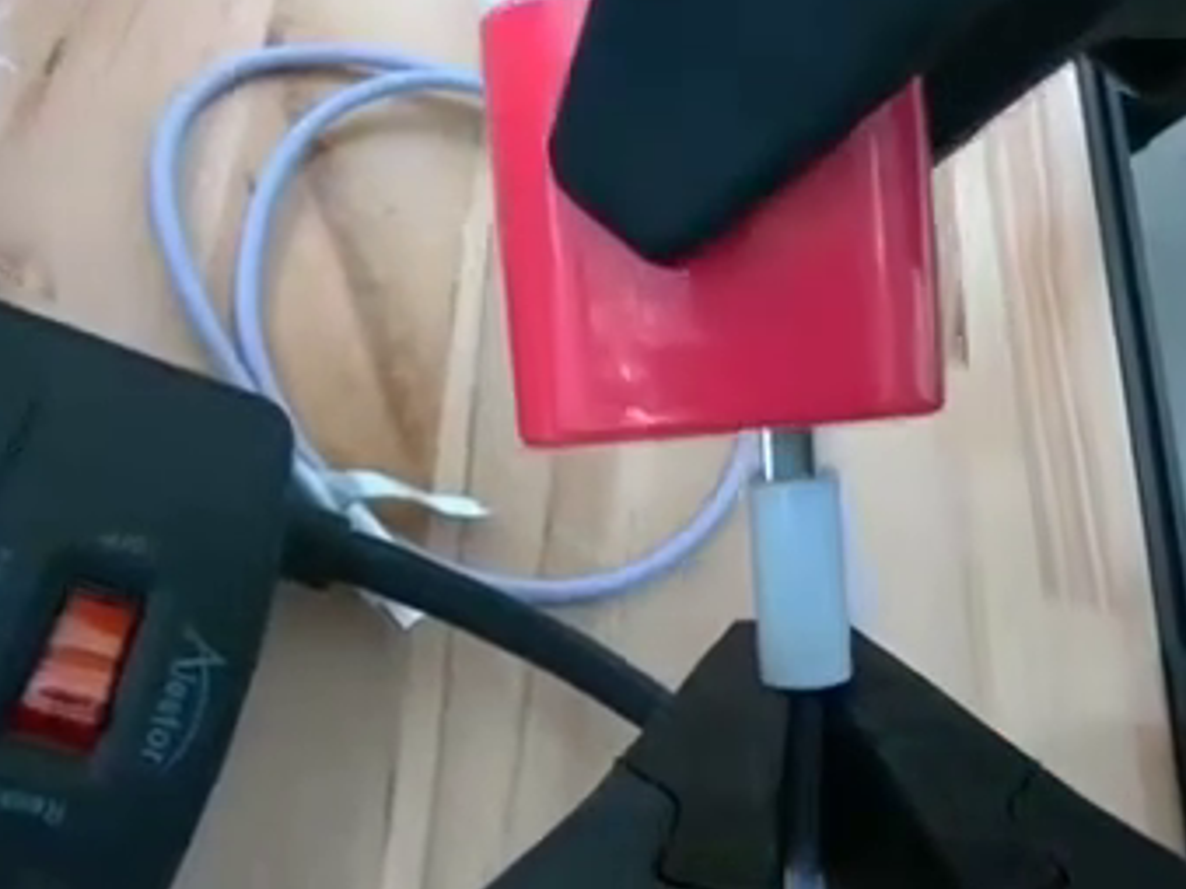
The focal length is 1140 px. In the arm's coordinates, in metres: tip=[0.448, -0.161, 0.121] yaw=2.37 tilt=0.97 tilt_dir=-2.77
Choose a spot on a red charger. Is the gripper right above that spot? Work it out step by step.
Red charger: pixel (771, 337)
Where the gripper would land: (428, 847)
Offset right in the picture ≈ -0.025 m (measured in the arm's xy plane; from this camera angle, the point appears right of the landing spot)
Offset up in the picture ≈ 0.009 m
Picture right, in the arm's axes = (cos(yaw), sin(yaw)) = (cos(2.37), sin(2.37)) = (-0.717, 0.697)
Picture up, in the arm's axes = (-sin(yaw), cos(yaw)) = (-0.697, -0.717)
Move = offset right × picture right + offset up × picture up = -0.025 × (-0.717, 0.697) + 0.009 × (-0.697, -0.717) = (0.012, -0.024) m
New position = tip + move = (0.448, -0.161) + (0.012, -0.024) = (0.460, -0.185) m
Length of the move = √(0.012² + (-0.024)²) = 0.027 m
Lined up (within 0.02 m)? 0.027 ≥ 0.02, so no
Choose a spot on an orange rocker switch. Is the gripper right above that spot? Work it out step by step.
Orange rocker switch: pixel (64, 705)
Where the gripper would land: (428, 847)
Offset right in the picture ≈ -0.059 m
Offset up in the picture ≈ 0.008 m
Picture right, in the arm's axes = (cos(yaw), sin(yaw)) = (cos(2.37), sin(2.37)) = (-0.717, 0.697)
Picture up, in the arm's axes = (-sin(yaw), cos(yaw)) = (-0.697, -0.717)
Move = offset right × picture right + offset up × picture up = -0.059 × (-0.717, 0.697) + 0.008 × (-0.697, -0.717) = (0.037, -0.047) m
New position = tip + move = (0.448, -0.161) + (0.037, -0.047) = (0.485, -0.208) m
Length of the move = √(0.037² + (-0.047)²) = 0.060 m
Lined up (within 0.02 m)? 0.060 ≥ 0.02, so no
